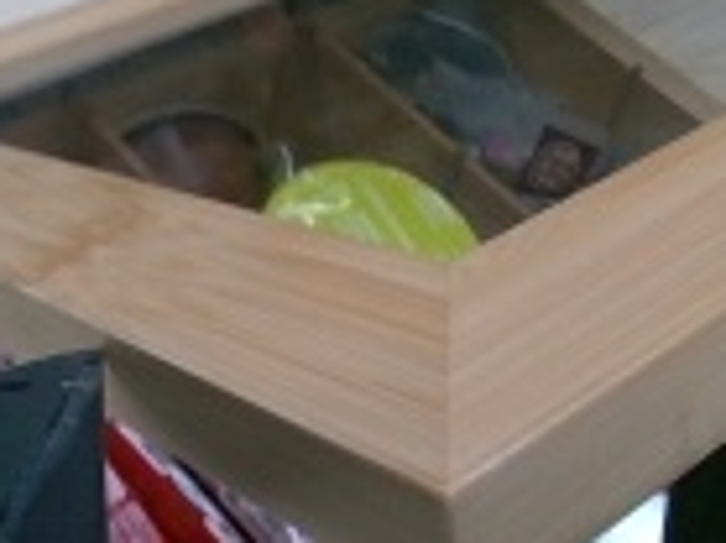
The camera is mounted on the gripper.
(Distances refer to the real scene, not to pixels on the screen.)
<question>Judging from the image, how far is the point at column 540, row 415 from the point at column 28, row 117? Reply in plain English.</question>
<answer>About 22.2 centimetres.</answer>
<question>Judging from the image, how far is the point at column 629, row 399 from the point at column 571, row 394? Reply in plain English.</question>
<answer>About 0.4 centimetres.</answer>
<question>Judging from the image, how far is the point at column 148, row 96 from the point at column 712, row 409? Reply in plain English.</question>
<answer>About 22.8 centimetres.</answer>
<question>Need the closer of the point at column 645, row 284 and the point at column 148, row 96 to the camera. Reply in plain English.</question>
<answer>The point at column 645, row 284.</answer>
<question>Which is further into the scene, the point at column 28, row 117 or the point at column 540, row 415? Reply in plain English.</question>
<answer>The farther one is the point at column 28, row 117.</answer>
